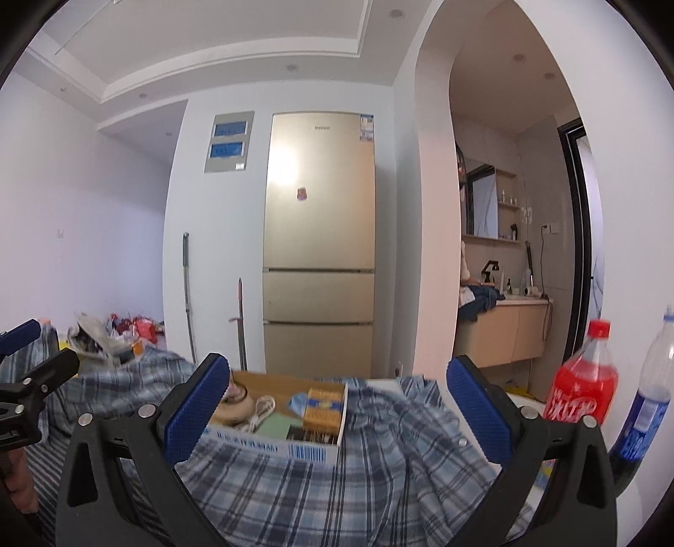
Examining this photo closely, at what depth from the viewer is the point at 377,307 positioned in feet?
5.742

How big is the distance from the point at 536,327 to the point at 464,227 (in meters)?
0.903

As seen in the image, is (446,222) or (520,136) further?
(520,136)

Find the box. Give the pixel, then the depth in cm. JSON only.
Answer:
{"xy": [295, 446], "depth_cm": 28.1}

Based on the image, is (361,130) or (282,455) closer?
(282,455)

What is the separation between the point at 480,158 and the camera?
1.685 metres

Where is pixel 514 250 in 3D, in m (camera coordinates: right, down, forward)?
(1.457, -0.253, 1.744)

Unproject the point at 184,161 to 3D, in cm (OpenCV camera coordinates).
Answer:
(-116.5, -91.9, 159.2)

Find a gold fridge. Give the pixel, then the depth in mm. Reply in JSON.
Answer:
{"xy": [320, 236], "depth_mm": 1175}

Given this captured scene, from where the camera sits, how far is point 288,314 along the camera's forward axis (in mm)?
1191

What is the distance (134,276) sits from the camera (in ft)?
8.520

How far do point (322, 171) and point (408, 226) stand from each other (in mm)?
619

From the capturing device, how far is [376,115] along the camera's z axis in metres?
1.669

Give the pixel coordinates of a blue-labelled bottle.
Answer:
(645,404)

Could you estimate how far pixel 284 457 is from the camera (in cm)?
28.6

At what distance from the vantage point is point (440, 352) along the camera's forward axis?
1.325 meters

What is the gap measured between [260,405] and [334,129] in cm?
123.6

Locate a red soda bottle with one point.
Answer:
(584, 387)

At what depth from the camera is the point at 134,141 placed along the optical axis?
206.1 centimetres

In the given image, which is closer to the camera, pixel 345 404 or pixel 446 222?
pixel 345 404

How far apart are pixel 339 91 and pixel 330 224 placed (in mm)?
1305
